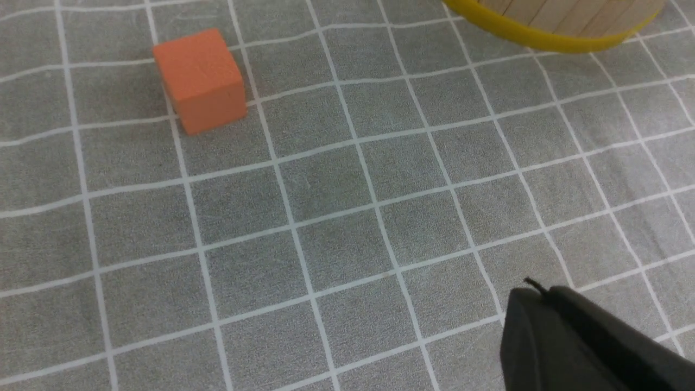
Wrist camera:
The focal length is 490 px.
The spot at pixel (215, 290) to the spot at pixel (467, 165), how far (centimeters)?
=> 16.5 cm
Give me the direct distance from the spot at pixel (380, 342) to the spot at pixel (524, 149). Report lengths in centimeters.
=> 15.6 cm
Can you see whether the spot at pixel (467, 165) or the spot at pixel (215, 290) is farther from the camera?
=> the spot at pixel (467, 165)
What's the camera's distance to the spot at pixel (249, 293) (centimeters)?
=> 24.9 cm
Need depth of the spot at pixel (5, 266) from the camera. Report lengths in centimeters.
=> 23.2 cm
